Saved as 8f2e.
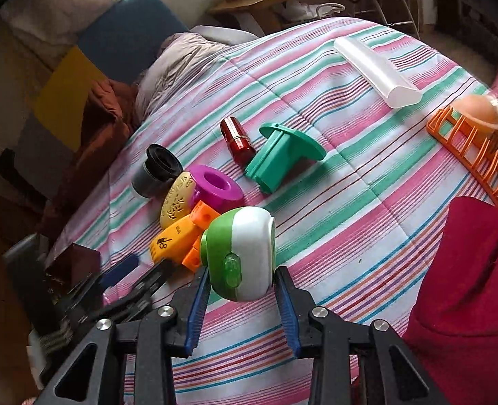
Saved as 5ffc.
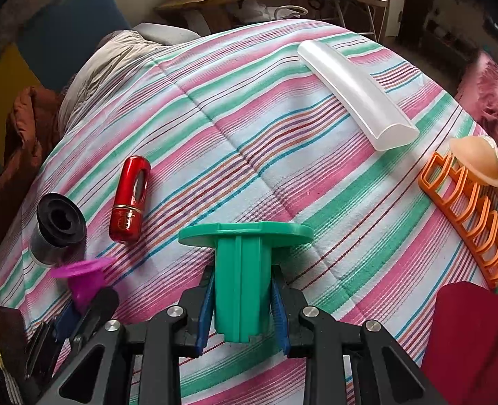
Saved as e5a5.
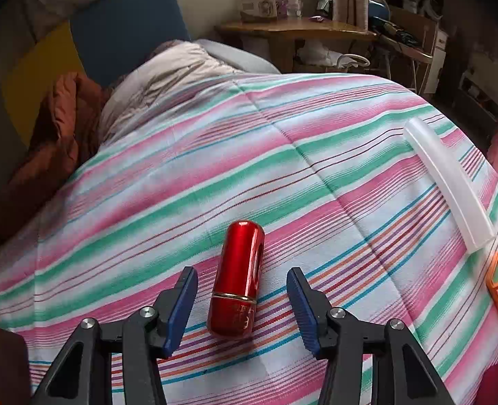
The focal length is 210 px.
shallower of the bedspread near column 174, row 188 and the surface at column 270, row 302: The surface at column 270, row 302
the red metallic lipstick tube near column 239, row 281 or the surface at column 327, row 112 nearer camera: The red metallic lipstick tube near column 239, row 281
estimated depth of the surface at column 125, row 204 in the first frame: 0.30 meters
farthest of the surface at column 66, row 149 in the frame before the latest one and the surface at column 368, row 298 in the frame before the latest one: The surface at column 66, row 149 in the frame before the latest one
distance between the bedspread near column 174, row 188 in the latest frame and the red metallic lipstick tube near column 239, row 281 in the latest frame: 0.11 meters
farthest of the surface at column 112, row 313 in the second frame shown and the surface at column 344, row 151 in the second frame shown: The surface at column 344, row 151 in the second frame shown
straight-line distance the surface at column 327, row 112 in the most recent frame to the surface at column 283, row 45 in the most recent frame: 0.49 meters
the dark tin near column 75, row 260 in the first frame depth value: 0.23 meters
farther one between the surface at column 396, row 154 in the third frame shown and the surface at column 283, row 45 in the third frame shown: The surface at column 283, row 45 in the third frame shown
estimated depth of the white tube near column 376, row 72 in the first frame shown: 0.18 meters
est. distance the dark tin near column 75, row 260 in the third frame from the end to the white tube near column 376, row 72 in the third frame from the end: 0.48 meters
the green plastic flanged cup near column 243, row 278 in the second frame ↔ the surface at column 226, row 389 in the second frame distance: 0.08 meters
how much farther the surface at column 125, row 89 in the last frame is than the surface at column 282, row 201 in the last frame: 0.19 meters
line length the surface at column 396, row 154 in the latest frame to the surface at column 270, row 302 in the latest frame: 0.19 meters
